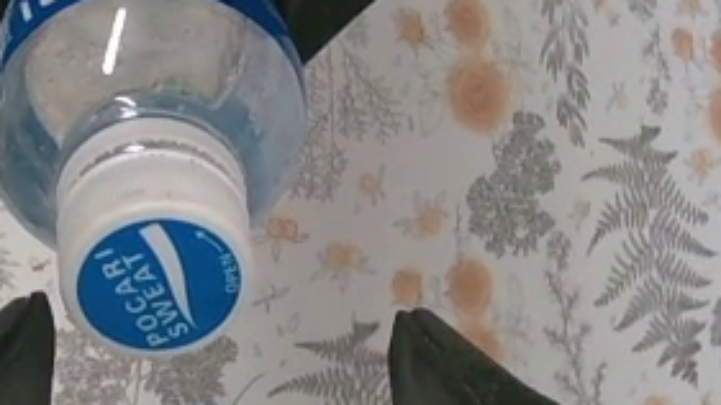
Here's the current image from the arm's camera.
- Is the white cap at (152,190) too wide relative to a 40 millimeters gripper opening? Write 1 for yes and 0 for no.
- 0
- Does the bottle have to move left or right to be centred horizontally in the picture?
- Right.
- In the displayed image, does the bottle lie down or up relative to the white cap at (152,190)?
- Up.
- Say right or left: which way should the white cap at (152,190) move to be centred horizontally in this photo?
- Right.
